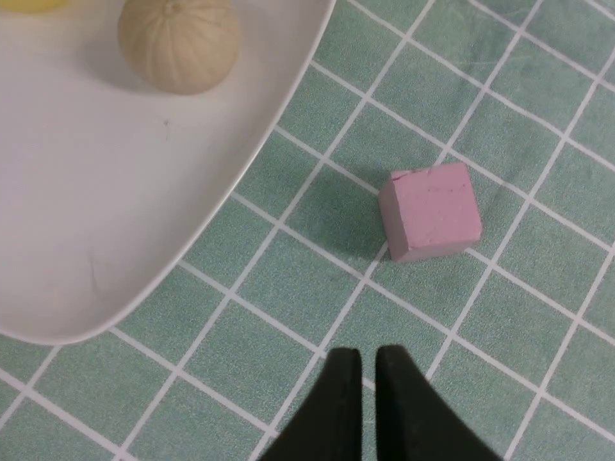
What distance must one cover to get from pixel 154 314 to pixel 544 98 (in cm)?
21.2

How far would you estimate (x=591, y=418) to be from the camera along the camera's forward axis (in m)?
0.255

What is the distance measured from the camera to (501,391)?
0.255 metres

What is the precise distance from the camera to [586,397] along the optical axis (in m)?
0.257

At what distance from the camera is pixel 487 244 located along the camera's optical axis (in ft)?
0.880

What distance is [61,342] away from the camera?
225 mm

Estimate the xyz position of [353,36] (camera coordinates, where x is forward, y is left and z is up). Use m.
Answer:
(0.285, -0.022, 0.095)

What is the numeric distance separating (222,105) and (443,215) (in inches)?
4.44

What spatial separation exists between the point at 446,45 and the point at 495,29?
0.089ft

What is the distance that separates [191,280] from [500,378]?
0.144 metres

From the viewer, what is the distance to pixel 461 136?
0.278 m

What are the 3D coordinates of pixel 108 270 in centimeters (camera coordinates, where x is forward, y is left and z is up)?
(25.4, 8.6, -1.7)

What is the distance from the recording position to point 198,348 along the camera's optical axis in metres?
0.253

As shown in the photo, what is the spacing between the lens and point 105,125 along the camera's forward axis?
271 mm

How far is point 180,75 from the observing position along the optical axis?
24.7 cm

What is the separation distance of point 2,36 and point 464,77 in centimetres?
21.9

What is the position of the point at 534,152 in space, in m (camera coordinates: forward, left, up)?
(0.279, -0.110, 0.038)

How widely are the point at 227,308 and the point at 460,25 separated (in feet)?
0.589
